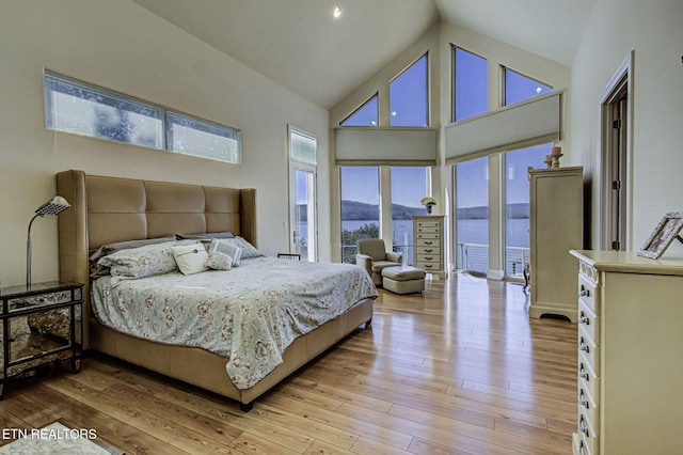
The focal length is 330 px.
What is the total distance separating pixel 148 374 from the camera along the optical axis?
8.79 ft

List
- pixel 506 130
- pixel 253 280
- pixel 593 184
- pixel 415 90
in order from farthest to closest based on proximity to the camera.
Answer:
pixel 415 90
pixel 506 130
pixel 593 184
pixel 253 280

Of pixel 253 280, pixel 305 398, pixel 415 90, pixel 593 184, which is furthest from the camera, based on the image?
pixel 415 90

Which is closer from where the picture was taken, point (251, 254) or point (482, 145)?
point (251, 254)

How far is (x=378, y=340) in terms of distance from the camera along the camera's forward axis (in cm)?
339

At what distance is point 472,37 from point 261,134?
4.33 m

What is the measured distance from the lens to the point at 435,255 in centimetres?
646

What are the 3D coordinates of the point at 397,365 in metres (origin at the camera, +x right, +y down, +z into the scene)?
(0.47, 1.16, 2.78)

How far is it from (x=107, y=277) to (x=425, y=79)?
658cm

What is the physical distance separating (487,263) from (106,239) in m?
6.11

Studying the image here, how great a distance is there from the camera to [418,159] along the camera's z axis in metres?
6.89

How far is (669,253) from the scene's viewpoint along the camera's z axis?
5.51ft

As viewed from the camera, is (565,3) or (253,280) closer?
(253,280)

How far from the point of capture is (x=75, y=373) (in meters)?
2.69

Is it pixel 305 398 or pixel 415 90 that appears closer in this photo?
pixel 305 398

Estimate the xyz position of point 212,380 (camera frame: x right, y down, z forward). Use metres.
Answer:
(-0.86, 1.02, 2.22)

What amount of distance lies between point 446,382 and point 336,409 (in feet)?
2.87

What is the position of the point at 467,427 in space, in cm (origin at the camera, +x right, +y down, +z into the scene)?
(74, 117, 194)

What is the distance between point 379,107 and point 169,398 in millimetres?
6379

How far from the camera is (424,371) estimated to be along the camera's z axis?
2670mm

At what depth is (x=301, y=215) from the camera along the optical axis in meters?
6.33

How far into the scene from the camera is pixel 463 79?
6.57 metres

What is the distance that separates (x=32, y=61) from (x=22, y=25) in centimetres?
28
